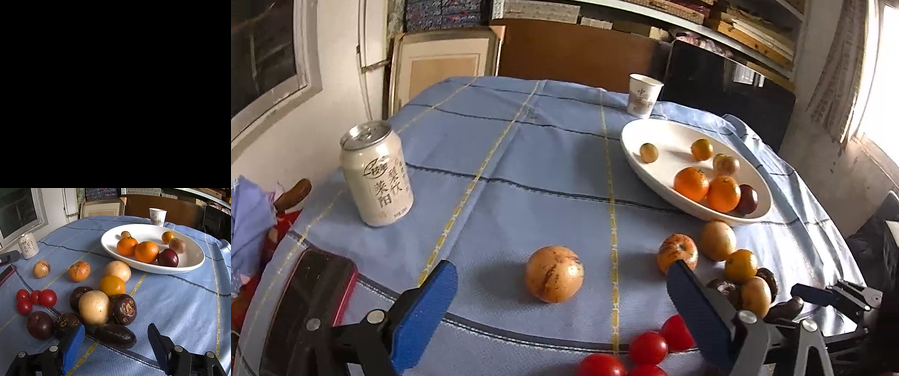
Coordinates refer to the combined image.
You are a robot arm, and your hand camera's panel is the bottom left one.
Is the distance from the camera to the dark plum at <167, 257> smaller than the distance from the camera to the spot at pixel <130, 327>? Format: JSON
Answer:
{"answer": false}
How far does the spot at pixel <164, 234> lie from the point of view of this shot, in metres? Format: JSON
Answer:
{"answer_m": 0.281}
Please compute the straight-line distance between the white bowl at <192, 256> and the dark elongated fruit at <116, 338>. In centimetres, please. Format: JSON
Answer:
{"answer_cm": 26.8}
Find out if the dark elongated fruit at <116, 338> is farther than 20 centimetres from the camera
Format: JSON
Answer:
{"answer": false}
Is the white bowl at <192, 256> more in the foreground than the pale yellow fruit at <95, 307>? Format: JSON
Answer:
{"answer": false}
